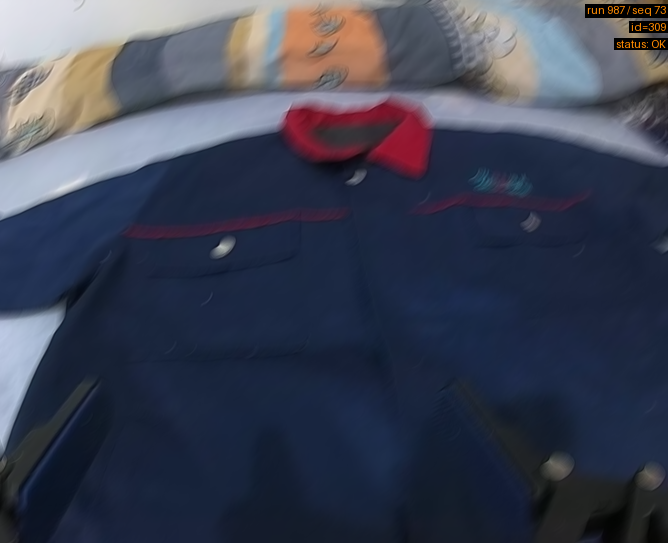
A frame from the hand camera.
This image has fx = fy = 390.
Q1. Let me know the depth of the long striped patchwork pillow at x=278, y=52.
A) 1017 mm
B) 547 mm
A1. B

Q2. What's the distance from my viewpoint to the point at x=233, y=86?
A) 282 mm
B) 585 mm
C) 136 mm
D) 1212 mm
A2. B

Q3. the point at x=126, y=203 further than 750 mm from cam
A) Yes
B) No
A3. B

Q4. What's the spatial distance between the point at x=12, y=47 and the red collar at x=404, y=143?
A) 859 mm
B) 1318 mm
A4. B

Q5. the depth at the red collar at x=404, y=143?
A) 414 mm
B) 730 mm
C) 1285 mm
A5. A

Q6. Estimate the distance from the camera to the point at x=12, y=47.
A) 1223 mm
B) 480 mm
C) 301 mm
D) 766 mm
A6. D

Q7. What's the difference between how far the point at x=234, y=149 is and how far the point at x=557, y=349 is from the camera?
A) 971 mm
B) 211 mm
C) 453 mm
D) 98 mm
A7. B

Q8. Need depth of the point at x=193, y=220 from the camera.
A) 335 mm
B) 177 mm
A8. A

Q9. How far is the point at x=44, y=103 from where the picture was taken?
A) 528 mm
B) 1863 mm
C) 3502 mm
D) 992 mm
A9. A

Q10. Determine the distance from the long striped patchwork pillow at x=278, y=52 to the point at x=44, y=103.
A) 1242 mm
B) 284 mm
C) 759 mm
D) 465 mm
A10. D

